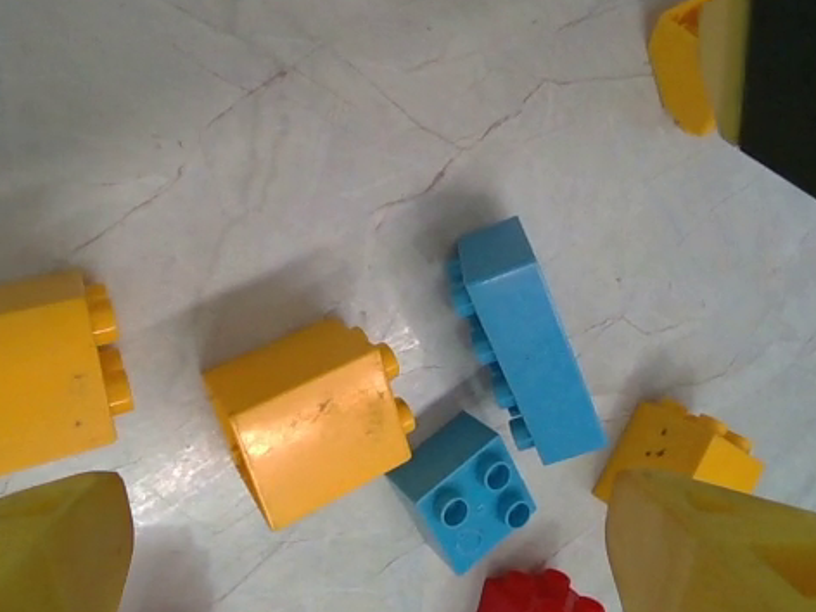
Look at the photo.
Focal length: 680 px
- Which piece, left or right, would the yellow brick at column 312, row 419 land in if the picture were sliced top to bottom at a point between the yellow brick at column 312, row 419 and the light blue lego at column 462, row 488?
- Left
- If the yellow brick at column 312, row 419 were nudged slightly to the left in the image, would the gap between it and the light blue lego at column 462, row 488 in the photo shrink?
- No
